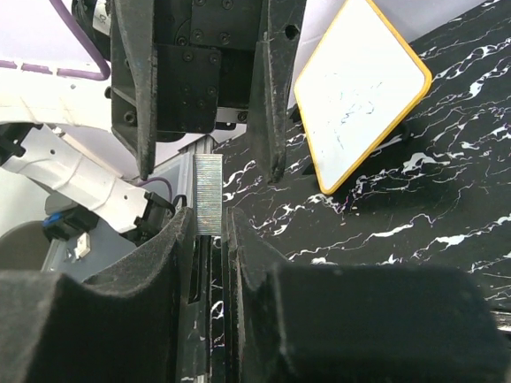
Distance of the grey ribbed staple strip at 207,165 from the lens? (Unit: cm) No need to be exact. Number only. 15
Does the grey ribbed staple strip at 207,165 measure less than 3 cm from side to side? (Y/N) Y
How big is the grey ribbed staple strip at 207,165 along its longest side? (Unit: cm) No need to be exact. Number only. 3
